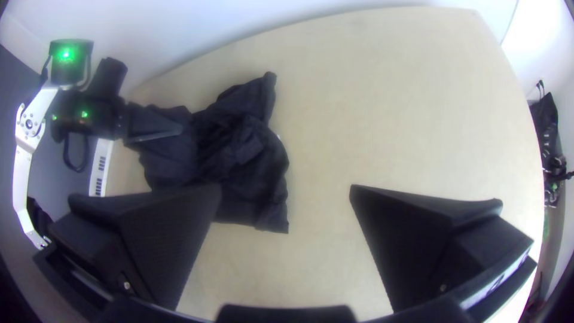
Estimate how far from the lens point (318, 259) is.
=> 0.237 m.
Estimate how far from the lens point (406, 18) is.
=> 0.300 m.
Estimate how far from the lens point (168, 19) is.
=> 0.478 m.
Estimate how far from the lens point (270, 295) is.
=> 0.239 m.
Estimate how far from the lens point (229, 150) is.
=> 0.293 m.
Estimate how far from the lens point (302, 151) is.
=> 0.299 m.
